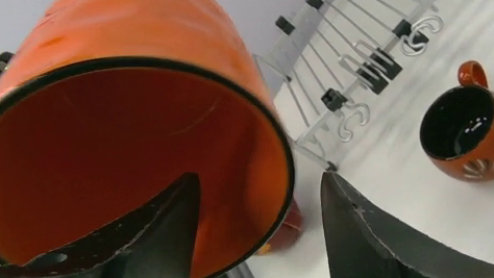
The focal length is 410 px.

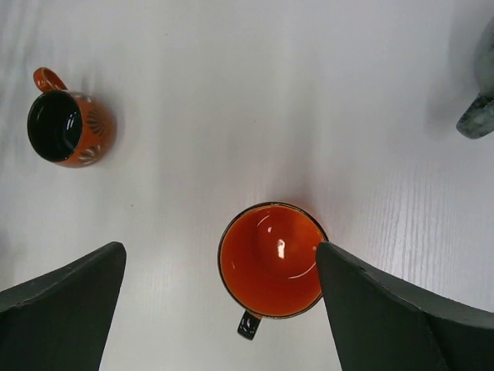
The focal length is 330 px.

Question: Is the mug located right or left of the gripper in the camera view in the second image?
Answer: Left

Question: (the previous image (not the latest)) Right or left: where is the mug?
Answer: Right

